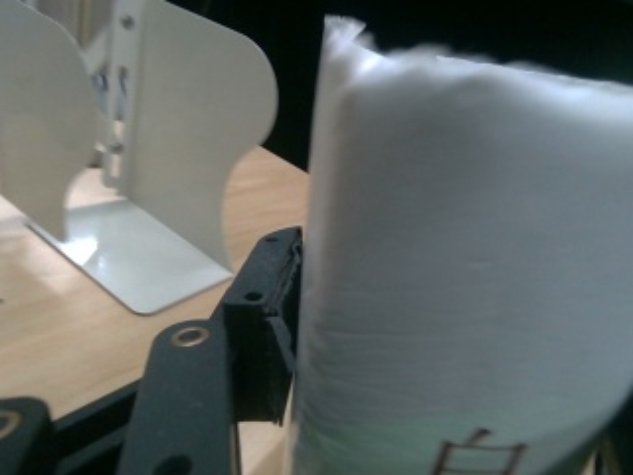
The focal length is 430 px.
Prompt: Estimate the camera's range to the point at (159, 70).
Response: 34 centimeters or so.

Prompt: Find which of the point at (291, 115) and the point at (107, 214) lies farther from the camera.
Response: the point at (291, 115)

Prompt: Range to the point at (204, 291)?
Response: Looks like 33 centimeters.

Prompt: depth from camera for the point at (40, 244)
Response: Depth: 32 centimeters.

